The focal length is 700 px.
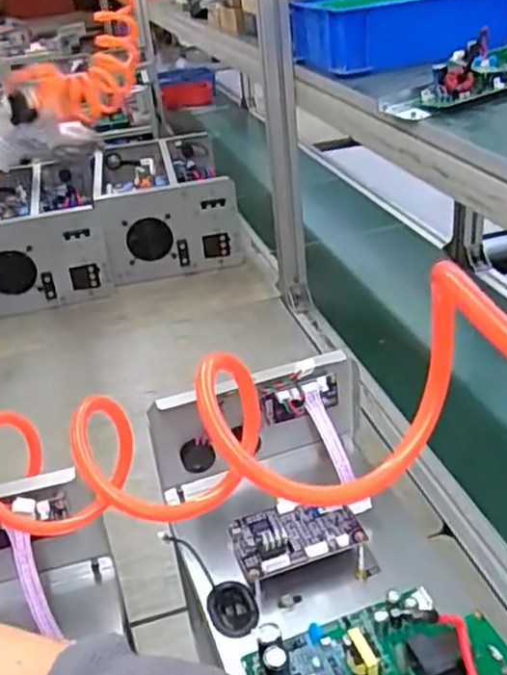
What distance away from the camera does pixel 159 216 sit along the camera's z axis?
1306mm

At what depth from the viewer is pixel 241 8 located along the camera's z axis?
135.0cm

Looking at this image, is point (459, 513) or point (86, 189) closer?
point (459, 513)

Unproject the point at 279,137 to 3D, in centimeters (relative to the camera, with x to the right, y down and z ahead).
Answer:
(4.0, -32.0, 112.0)

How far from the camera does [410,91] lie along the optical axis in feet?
2.540

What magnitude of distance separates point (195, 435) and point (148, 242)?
818 mm

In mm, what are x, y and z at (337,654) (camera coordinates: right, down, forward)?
(53, 199, 445)

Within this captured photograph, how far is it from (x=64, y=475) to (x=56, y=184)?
117.5 cm

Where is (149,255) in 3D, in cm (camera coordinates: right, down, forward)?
(-19.9, -15.7, 134.5)

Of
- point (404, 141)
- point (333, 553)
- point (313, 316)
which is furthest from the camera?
point (313, 316)

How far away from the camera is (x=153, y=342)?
119.7 cm

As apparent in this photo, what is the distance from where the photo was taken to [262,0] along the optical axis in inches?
39.09

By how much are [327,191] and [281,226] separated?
0.583 m

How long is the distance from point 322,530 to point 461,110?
17.79 inches

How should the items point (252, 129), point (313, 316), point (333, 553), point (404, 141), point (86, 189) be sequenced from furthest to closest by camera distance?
point (252, 129) → point (86, 189) → point (313, 316) → point (404, 141) → point (333, 553)

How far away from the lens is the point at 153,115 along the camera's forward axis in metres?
1.756

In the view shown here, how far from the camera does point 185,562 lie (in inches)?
22.60

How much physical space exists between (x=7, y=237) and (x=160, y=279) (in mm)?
296

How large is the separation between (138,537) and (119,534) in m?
0.023

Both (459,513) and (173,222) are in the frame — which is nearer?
(459,513)

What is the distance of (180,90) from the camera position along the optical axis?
2632 mm

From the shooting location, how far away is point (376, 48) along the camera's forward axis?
94.6cm

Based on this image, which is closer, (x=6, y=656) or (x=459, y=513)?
(x=6, y=656)
